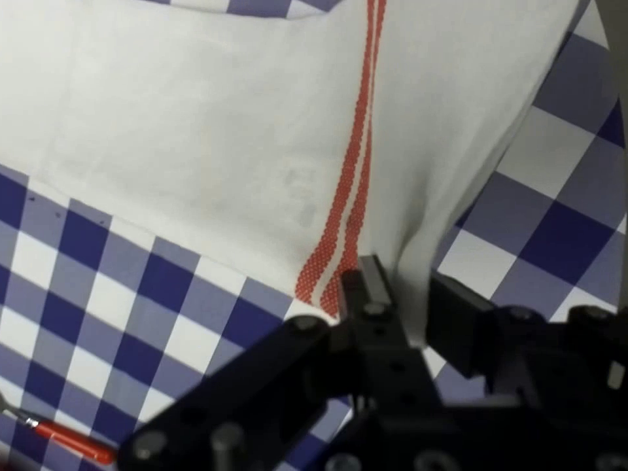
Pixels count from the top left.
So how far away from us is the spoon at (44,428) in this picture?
19.5 inches.

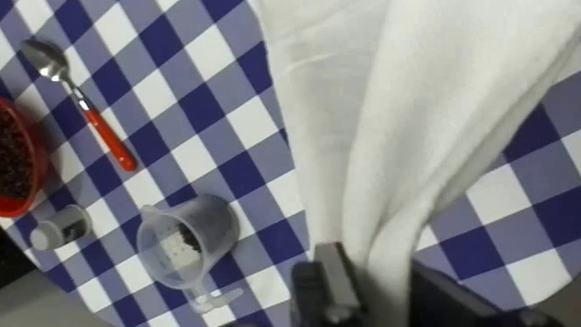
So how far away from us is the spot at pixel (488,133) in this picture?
6.4 inches.

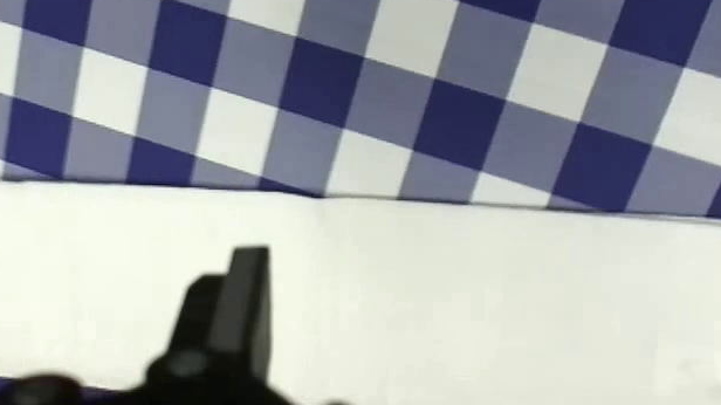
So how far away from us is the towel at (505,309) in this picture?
20.2 inches.

